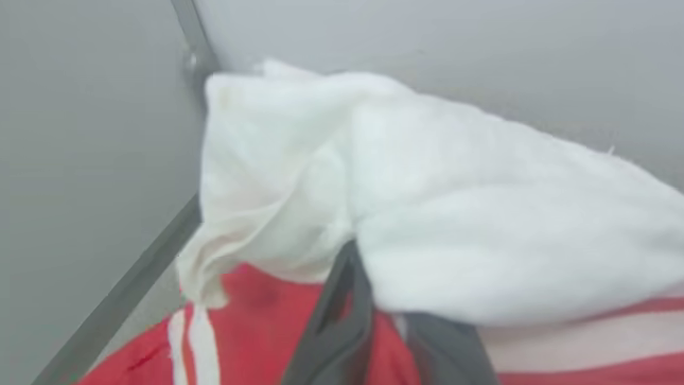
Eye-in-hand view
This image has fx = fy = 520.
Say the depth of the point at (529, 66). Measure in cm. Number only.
49.9
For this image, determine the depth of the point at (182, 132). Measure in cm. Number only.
67.5
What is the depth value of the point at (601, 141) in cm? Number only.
50.6
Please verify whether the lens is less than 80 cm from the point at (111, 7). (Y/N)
Y
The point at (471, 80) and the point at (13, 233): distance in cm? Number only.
47.6
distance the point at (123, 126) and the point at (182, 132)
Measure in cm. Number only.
8.5
